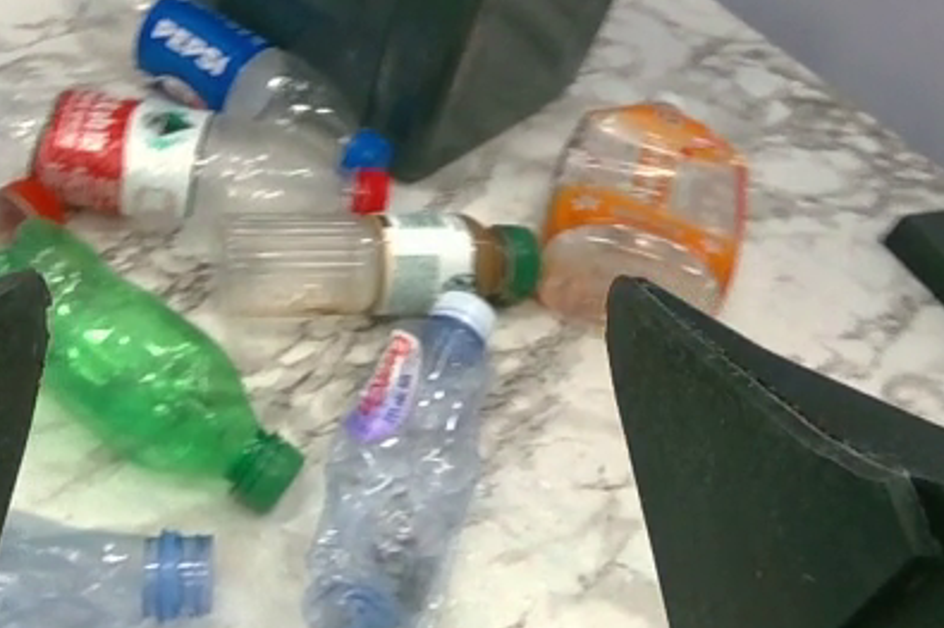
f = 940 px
> Rotating the image by a half turn, which half holds the orange juice bottle at (x=651, y=189), left or right? Answer in JSON.
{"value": "left"}
> Viewing the camera frame correctly, on which side of the gripper is the orange juice bottle at (x=651, y=189), left or right? Answer in JSON.
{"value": "right"}
